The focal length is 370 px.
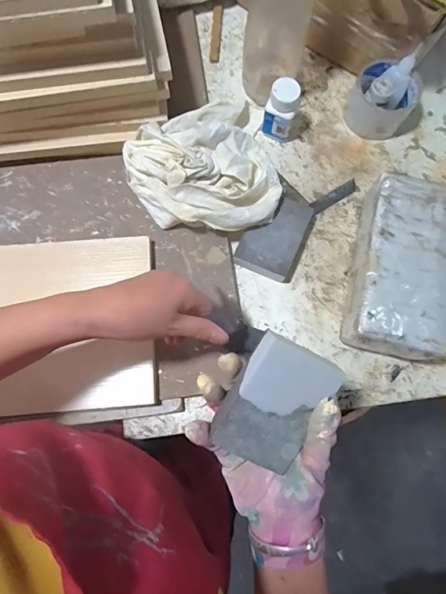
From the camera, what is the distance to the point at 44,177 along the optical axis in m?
0.50

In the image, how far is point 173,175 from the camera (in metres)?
0.43

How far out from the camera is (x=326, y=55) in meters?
0.55

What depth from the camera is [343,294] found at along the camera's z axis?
0.47m

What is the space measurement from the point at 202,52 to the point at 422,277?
1.478 feet

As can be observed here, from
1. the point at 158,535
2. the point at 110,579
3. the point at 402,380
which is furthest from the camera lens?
the point at 402,380

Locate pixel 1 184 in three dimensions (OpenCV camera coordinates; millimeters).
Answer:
(-294, -149, 495)

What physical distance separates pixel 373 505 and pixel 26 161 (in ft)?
4.64

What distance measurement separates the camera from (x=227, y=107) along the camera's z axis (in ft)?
1.63

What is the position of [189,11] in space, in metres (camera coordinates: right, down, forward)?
(-0.051, -0.433, 0.567)

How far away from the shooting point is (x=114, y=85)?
409 millimetres

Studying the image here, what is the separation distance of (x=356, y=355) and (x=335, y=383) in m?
0.18

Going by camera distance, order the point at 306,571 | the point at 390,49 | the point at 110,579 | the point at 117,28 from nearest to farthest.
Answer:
the point at 110,579, the point at 306,571, the point at 117,28, the point at 390,49

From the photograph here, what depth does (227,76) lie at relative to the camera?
55.9cm

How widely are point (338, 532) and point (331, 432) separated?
1281 mm

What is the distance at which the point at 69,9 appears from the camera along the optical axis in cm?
32.7

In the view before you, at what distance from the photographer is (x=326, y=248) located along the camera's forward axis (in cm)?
49.1

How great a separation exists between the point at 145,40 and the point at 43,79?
4.64 inches

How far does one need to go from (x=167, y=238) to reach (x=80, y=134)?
0.559ft

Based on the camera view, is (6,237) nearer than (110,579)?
No

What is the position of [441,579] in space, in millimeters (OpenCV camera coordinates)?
(696, 900, 1188)

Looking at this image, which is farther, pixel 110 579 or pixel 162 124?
pixel 162 124
